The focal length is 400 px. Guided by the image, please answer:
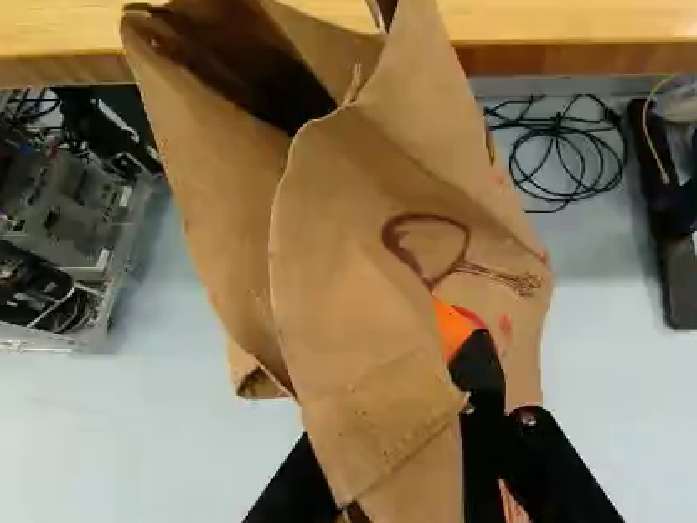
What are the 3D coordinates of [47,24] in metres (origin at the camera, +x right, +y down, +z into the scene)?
(-0.151, -0.122, 0.235)

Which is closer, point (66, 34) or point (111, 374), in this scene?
point (66, 34)

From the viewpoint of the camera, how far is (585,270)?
0.798 m

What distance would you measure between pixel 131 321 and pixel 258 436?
1.289 feet

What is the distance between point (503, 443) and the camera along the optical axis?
0.378ft

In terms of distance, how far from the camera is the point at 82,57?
0.735 ft

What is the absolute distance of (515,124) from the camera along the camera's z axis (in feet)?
3.169

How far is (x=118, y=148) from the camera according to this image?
3.181ft

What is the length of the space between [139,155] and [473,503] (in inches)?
41.55

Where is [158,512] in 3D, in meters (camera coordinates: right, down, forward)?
(-0.339, 0.460, 0.831)

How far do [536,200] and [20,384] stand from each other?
1.194 meters

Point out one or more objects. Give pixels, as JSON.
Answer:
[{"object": "crumpled bag", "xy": [374, 237]}]

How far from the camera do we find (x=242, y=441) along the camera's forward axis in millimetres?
842

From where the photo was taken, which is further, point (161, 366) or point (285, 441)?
point (161, 366)

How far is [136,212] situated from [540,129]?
97.6 centimetres

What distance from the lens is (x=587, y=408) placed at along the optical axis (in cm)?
70.7

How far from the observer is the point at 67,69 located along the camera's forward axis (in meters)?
0.232

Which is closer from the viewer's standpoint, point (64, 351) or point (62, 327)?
point (62, 327)
